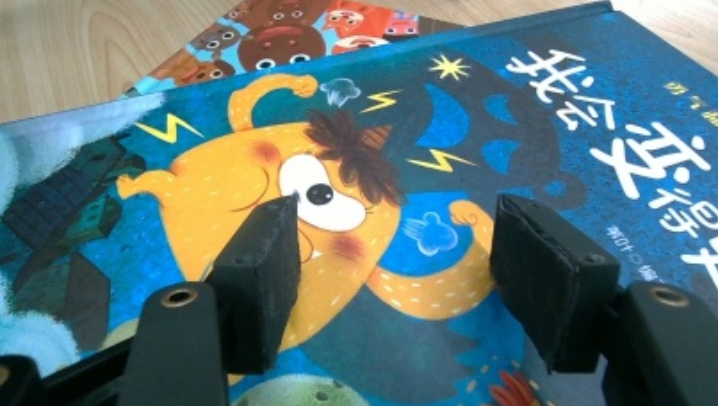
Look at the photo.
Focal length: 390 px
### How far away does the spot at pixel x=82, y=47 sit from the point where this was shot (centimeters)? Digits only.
23.0

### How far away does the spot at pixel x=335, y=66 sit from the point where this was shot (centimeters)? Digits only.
16.4

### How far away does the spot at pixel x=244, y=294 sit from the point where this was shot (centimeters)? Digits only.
6.6

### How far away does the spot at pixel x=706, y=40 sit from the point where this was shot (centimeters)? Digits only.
21.8

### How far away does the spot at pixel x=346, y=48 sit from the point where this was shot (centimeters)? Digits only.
18.5

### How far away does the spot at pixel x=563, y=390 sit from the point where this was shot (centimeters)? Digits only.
8.9

